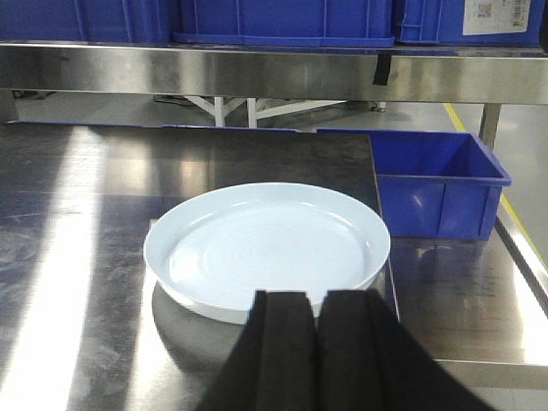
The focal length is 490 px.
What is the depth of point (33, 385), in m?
0.264
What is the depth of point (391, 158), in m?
1.338
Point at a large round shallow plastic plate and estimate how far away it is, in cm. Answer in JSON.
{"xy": [233, 242], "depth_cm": 39.3}
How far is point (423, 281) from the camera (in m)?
1.027
